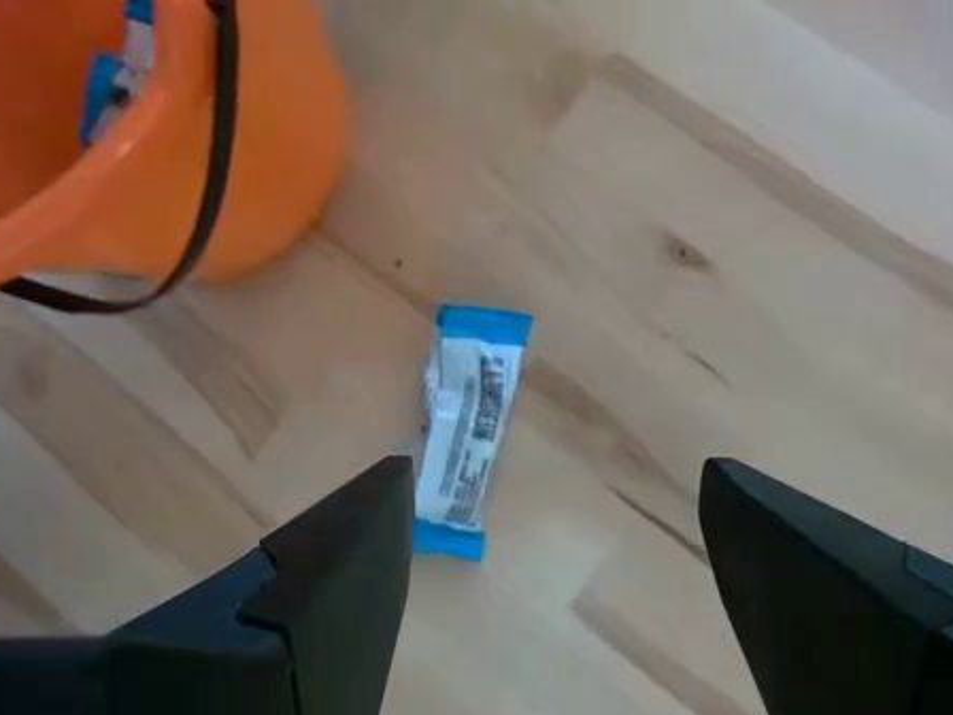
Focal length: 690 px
Question: remaining fingertip advance to the orange basket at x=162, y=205, in cm? Just the number.
Answer: 6.3

Question: Within 4 cm, is the end effector aimed at the orange basket?
Answer: No.

